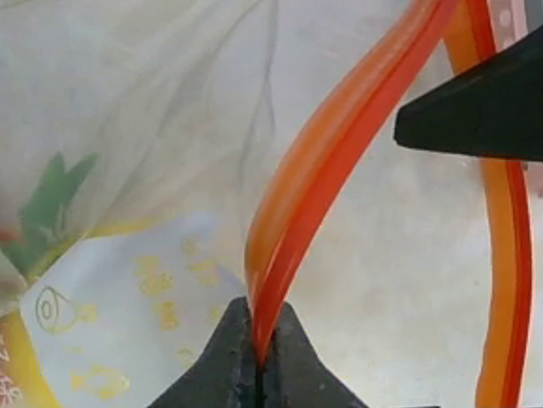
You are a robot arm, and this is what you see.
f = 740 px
What's the depth of the spot at x=389, y=275 in this frame, in centimetres? Answer in a sentence.
=> The distance between the camera and the spot at x=389, y=275 comes out to 38.7 centimeters.
Give me the range from the camera to the spot at x=273, y=136. Use centimetres. Answer in a sentence.
=> The spot at x=273, y=136 lies at roughly 37.0 centimeters from the camera.
Looking at this photo, what's the depth of the spot at x=59, y=66, in centimetres? Answer in a sentence.
=> In camera coordinates, the spot at x=59, y=66 has a depth of 34.0 centimeters.
Of the spot at x=378, y=10 and the spot at x=79, y=132, which has the smaller depth? Answer in a sentence.
=> Between the spot at x=79, y=132 and the spot at x=378, y=10, the nearer to the camera turns out to be the spot at x=79, y=132.
How far off is the spot at x=72, y=34 from the spot at x=79, y=132, in centimetres? Answer in a sentence.
=> The estimated distance from the spot at x=72, y=34 to the spot at x=79, y=132 is 4.6 centimeters.
Compute the depth of the spot at x=200, y=85 in camera coordinates. Use centimetres. Answer in a sentence.
=> From the lens, the spot at x=200, y=85 is about 36.1 centimeters away.
At what distance from the camera does the spot at x=72, y=34 appear, in centimetres? Tell me briefly.
=> The depth of the spot at x=72, y=34 is 34.3 centimeters.
